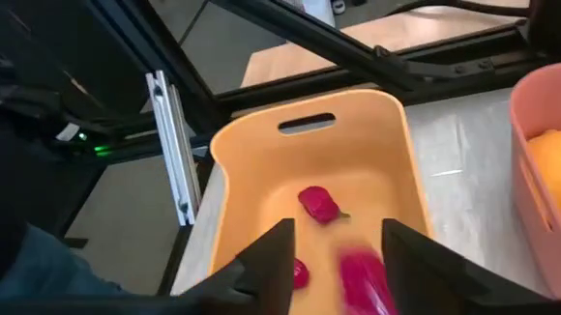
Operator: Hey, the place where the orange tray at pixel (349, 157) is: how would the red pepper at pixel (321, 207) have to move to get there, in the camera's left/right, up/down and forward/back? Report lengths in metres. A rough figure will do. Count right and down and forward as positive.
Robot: [+0.02, -0.04, +0.01]
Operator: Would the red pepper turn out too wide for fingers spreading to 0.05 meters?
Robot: No
